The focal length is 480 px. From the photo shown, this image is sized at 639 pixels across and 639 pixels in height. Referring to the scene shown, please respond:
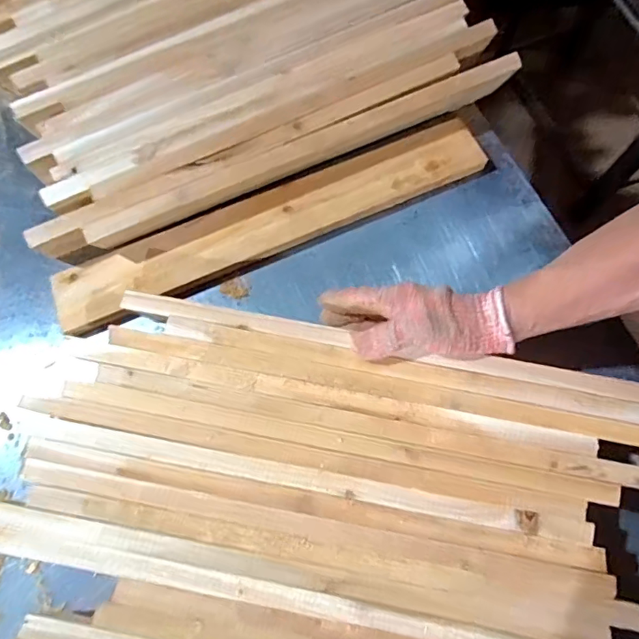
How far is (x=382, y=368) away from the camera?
1.431ft

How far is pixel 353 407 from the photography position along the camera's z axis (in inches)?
16.96

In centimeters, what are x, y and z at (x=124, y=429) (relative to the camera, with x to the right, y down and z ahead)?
(-17.2, 9.8, 42.7)

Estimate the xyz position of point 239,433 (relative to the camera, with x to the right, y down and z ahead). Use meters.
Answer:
(-0.070, 0.101, 0.425)

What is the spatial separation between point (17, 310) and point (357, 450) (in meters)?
0.401

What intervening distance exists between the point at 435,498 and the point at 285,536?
13.1 cm

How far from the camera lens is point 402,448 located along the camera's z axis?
422 mm

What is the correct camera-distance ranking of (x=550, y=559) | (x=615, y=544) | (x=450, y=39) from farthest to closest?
(x=450, y=39) > (x=615, y=544) > (x=550, y=559)

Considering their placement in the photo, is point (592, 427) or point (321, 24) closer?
point (592, 427)

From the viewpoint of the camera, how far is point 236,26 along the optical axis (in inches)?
21.61

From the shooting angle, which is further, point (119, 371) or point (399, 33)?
point (399, 33)

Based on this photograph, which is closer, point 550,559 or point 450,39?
point 550,559

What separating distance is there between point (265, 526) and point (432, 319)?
0.732 ft

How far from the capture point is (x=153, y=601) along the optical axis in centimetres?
38.2

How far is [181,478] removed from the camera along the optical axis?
41.6 centimetres

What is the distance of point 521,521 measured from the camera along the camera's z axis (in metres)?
0.406

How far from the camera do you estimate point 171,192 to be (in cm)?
49.5

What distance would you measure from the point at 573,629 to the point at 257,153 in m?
0.514

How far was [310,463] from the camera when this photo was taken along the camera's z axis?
0.418 meters

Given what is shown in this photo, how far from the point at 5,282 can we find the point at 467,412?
0.510 metres

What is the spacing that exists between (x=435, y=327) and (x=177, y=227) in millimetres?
303

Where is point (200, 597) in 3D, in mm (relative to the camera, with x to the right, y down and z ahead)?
(-95, 221, 384)

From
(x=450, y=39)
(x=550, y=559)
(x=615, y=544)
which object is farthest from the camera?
(x=450, y=39)
